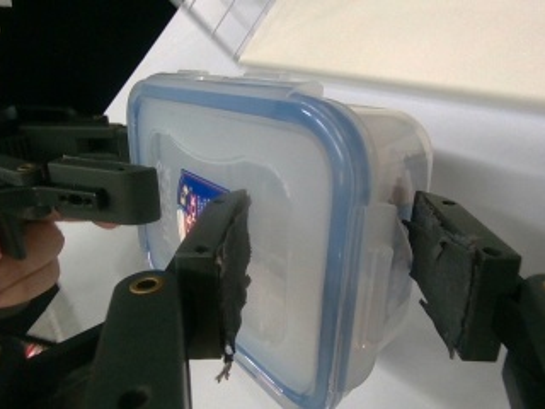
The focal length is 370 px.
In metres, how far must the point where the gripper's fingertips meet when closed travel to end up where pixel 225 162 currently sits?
0.035

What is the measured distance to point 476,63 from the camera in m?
0.183

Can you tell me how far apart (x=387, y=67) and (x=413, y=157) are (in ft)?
0.462

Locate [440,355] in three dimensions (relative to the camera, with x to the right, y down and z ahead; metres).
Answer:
(0.070, 0.063, 0.151)

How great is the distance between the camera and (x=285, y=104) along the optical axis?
0.278 feet

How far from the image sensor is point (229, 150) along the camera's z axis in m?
0.111

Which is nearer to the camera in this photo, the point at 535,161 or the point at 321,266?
the point at 321,266

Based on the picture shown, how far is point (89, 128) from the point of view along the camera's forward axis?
0.197 meters

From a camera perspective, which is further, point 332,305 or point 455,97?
point 455,97

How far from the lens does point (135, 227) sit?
0.331 metres

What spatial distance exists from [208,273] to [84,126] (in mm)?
164

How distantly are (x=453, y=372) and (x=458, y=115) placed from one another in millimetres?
127

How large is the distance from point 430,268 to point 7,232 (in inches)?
7.11

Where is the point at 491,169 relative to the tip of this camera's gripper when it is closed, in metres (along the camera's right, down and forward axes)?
(0.089, -0.023, 0.057)

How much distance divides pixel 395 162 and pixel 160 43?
467 millimetres

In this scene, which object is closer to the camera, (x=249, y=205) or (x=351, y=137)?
(x=351, y=137)

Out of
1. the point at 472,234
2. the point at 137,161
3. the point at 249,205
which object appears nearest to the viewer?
the point at 472,234

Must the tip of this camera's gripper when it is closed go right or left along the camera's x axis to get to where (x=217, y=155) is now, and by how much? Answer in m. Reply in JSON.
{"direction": "left", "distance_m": 0.032}

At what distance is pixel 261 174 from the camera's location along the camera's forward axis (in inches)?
3.82

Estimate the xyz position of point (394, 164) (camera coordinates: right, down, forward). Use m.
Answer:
(0.031, -0.010, 0.093)

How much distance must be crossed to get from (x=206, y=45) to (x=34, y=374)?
39.6cm

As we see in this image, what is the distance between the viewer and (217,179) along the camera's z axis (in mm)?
123

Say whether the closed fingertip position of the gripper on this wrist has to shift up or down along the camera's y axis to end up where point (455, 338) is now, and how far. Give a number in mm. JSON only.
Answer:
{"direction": "down", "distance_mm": 21}

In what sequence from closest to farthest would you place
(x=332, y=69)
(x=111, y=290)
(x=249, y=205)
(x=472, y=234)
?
(x=472, y=234) → (x=249, y=205) → (x=332, y=69) → (x=111, y=290)

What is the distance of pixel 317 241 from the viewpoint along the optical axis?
0.280 feet

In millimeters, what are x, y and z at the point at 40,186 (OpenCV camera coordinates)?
(-90, -7, 147)

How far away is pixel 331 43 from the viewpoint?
25.8 centimetres
